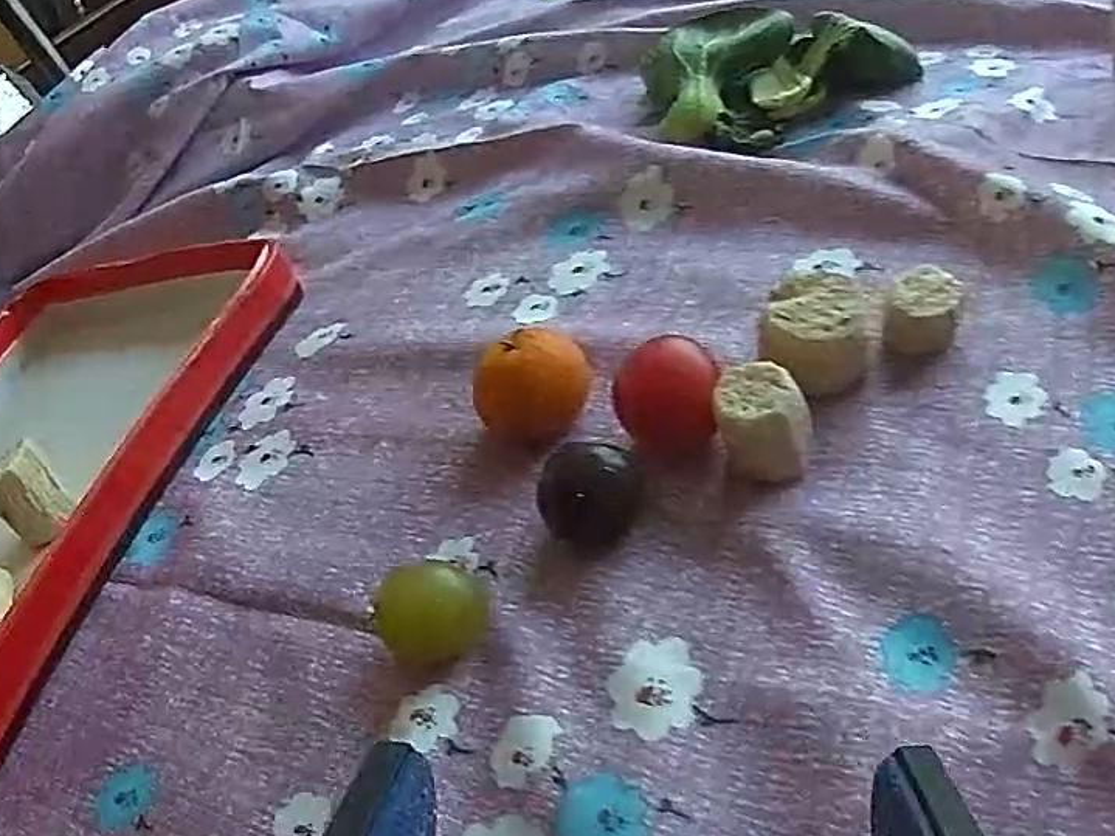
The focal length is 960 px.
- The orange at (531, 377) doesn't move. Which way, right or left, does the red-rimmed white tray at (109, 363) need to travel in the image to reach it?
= right
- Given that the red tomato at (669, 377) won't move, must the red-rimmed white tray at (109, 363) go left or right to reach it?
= right
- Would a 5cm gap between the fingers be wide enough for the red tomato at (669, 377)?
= Yes.
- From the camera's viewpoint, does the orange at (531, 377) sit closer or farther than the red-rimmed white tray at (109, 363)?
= closer
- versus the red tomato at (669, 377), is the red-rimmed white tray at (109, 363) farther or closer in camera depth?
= farther
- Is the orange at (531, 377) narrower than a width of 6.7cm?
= Yes.
